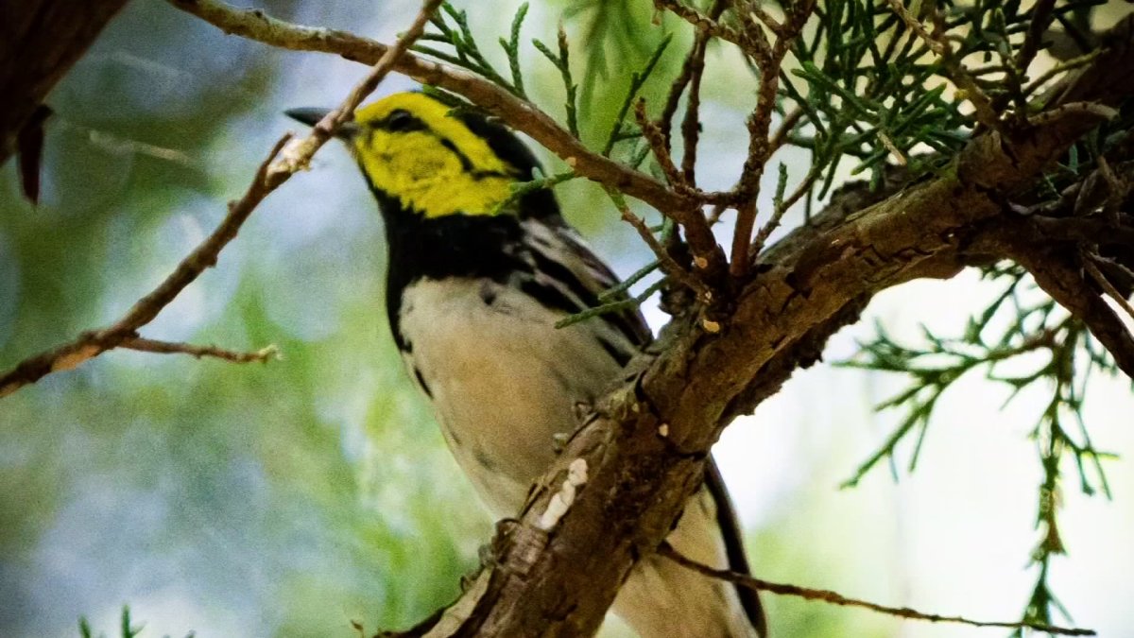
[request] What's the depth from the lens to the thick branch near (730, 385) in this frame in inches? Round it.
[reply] 9in
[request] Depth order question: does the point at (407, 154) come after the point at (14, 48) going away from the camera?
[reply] Yes
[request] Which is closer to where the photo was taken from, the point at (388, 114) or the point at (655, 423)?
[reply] The point at (655, 423)
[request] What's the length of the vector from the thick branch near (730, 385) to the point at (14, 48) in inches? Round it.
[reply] 4in
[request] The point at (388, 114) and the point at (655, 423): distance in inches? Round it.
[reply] 4in
